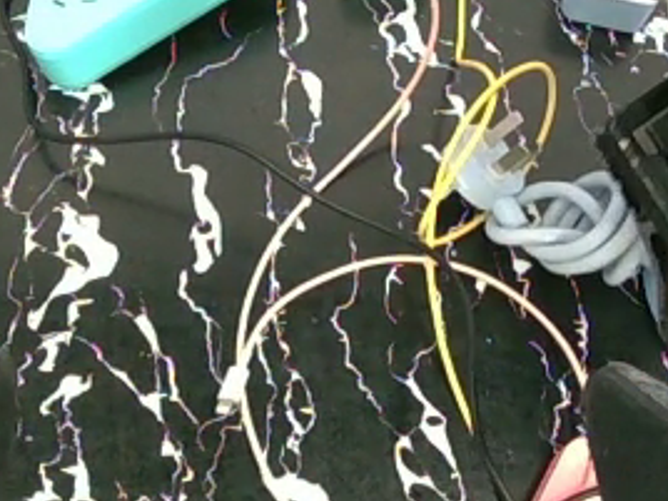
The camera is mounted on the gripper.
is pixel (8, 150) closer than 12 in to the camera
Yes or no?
no

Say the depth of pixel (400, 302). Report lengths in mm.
424 mm

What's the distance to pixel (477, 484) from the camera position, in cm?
39.5 cm

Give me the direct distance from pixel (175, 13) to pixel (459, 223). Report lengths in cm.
16.2 cm

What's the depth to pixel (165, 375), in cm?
40.3 cm

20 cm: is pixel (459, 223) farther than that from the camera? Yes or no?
yes

